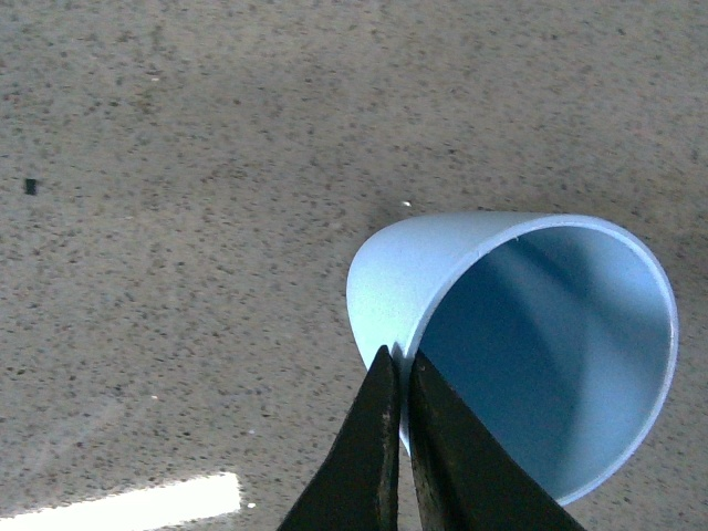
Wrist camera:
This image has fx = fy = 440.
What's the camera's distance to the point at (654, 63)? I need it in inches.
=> The camera is 9.3 in from the point at (654, 63).
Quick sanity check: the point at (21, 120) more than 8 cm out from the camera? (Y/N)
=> Y
